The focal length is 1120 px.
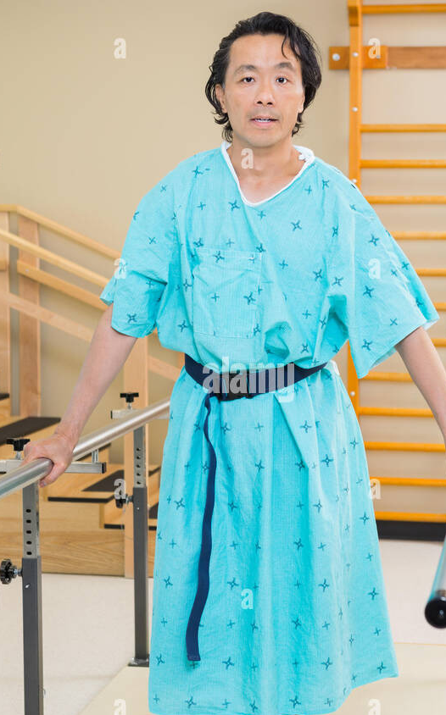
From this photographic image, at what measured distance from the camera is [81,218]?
4777mm

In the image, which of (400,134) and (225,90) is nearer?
(225,90)

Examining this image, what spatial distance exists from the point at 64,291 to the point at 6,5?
1242 mm

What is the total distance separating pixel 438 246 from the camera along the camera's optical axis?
4529mm

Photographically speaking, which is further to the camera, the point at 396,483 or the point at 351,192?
the point at 396,483

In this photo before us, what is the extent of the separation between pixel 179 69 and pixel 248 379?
3.07 metres

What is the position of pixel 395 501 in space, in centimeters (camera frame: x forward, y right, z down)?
(461, 72, 60)

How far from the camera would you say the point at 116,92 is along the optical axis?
15.5 feet

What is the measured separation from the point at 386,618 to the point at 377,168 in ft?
9.06

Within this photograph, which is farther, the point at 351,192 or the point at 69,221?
the point at 69,221

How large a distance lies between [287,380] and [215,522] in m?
0.27

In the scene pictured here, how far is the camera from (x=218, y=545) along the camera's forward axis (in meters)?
1.88

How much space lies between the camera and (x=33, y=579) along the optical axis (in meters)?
2.29

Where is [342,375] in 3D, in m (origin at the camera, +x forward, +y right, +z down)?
(4.62, 0.50, 0.08)

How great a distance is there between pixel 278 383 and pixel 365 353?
152 mm

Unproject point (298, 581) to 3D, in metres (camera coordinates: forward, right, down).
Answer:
(1.88, 0.13, 0.38)

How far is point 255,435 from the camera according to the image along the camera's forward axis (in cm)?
185

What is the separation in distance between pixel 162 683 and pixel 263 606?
23cm

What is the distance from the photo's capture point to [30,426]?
4518mm

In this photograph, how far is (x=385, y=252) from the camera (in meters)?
1.85

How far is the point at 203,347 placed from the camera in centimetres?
184
